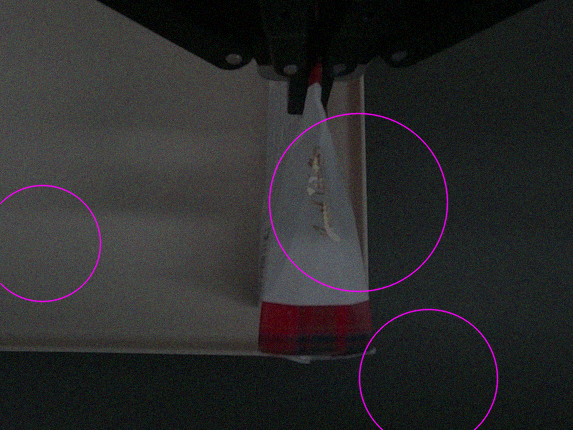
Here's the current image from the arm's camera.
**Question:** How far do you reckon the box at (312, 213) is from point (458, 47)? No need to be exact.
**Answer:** About 22 cm.

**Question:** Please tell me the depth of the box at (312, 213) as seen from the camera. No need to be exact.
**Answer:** About 12 cm.

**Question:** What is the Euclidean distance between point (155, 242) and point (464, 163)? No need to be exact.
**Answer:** About 22 cm.

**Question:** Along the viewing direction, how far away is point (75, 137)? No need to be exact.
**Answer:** About 24 cm.

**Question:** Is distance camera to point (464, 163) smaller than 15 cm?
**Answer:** No.

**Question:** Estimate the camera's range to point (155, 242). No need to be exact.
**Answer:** About 24 cm.

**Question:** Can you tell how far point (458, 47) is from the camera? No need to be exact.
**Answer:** About 26 cm.

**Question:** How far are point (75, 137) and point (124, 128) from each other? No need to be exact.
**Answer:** About 3 cm.

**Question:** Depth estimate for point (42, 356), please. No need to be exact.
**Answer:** About 23 cm.

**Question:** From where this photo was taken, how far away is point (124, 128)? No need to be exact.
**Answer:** About 25 cm.

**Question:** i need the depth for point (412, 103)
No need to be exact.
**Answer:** About 25 cm.

